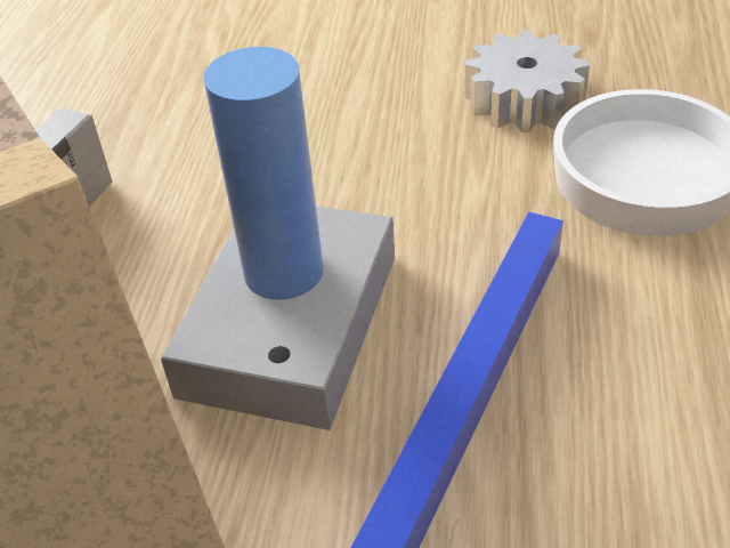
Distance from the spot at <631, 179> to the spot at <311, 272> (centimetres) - 11.9 centimeters
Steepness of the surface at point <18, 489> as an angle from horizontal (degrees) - 72°
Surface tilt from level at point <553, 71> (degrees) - 0°
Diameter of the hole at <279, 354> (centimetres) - 0.6 centimeters
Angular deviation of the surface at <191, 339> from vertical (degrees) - 90°
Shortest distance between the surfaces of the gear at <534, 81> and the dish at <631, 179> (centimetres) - 0.7 centimeters
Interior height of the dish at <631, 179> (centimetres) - 1.0 centimeters
